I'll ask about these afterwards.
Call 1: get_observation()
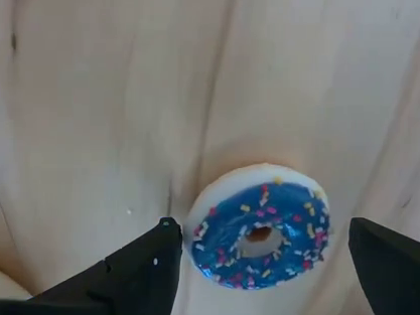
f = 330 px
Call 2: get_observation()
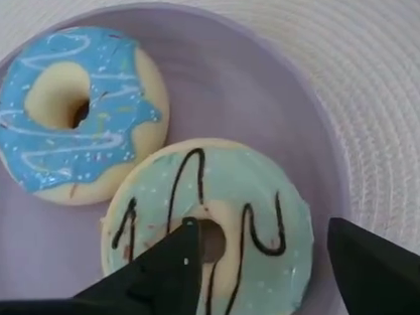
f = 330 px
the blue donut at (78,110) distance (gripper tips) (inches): 3.6
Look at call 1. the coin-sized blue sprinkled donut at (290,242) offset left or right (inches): right by 0.3
